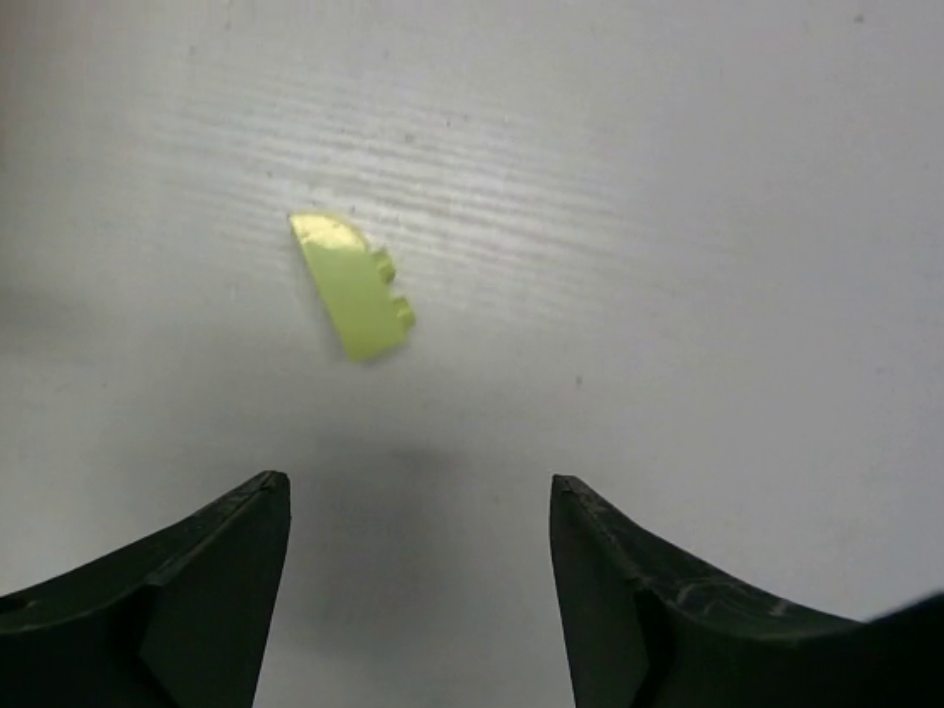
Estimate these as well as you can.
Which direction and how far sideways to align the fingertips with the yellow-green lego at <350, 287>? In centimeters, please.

Left 2.2 centimeters.

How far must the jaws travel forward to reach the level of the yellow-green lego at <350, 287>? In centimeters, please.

7.5 centimeters.

